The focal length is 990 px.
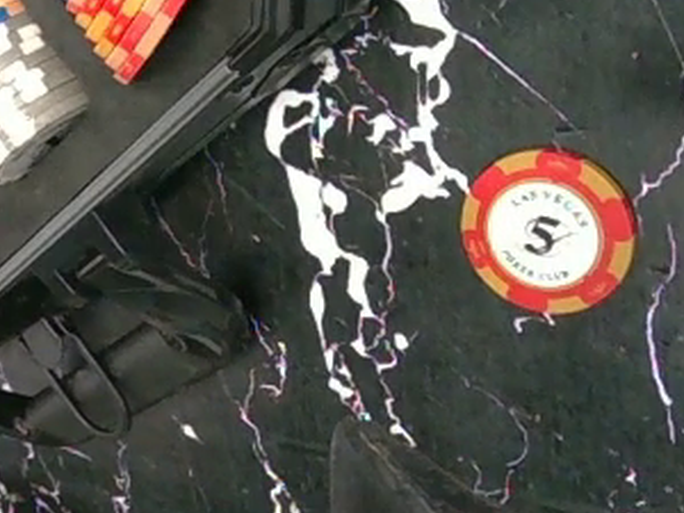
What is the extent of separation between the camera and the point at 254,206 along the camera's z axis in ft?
0.938

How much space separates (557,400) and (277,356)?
0.085m

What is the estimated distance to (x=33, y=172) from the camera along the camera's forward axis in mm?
251

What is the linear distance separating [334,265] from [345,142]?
3.6 cm

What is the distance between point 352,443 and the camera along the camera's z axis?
0.137 m

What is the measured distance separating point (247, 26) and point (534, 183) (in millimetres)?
77

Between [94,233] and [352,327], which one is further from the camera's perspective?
[352,327]

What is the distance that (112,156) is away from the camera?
0.234m

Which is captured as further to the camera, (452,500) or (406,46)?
(406,46)

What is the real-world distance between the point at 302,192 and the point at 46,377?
0.115 m

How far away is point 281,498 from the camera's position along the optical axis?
32.7cm

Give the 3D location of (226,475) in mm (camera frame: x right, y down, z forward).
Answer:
(-40, 76, 337)

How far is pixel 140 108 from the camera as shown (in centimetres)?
22.5

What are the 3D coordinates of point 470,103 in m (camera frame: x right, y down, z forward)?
(0.029, -0.035, 0.242)

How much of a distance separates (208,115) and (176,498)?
181 millimetres

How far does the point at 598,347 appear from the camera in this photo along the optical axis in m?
0.249

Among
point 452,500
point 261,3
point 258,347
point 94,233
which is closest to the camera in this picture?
point 452,500

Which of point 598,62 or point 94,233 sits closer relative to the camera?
point 598,62

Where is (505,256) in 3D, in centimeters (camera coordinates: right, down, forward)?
(3.8, 0.0, 24.9)

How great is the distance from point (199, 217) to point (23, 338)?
75 mm

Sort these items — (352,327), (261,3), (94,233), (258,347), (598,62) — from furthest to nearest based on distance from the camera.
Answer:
(258,347)
(352,327)
(94,233)
(598,62)
(261,3)

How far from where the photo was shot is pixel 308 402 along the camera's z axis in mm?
303

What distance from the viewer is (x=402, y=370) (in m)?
0.281
